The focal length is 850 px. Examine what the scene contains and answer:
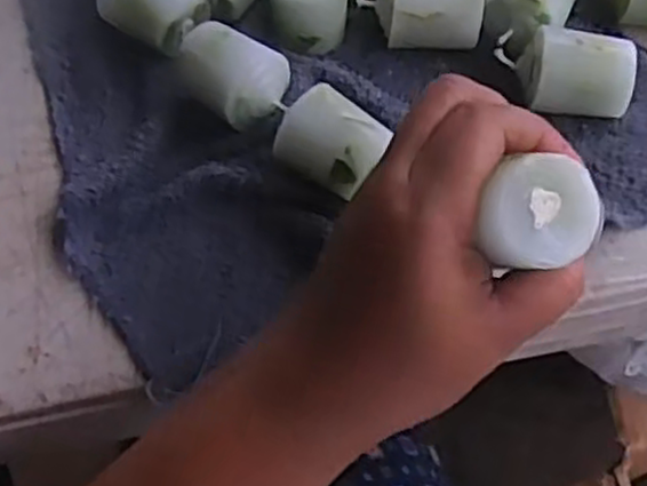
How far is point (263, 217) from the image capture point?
0.356 meters

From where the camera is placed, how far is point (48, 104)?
39.8cm

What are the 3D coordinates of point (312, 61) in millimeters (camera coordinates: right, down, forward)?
(-5, -84, 388)

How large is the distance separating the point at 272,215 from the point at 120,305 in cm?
7.1

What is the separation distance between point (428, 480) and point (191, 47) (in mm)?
303

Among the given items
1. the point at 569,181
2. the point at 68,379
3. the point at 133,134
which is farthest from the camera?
the point at 133,134

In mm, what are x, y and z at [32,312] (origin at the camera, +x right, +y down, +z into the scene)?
(-118, 28, 352)

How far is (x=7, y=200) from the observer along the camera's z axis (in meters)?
0.378

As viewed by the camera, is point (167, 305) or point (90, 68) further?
point (90, 68)

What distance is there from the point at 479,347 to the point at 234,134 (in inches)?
6.70

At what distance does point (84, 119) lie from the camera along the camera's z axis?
15.39 inches

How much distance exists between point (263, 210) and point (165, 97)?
0.076 m

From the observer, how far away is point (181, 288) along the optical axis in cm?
35.3

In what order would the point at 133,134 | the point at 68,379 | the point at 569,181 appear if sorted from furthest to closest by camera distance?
the point at 133,134 > the point at 68,379 > the point at 569,181

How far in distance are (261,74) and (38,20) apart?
0.140 meters

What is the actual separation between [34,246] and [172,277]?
6.1 centimetres

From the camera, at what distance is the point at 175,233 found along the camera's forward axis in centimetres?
36.2

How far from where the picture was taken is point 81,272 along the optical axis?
1.162ft

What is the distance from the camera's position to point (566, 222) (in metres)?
0.245

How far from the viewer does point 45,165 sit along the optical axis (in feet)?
1.262

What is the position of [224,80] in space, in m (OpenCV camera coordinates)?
(-0.042, -0.069, 0.360)

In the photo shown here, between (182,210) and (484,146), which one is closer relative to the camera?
(484,146)
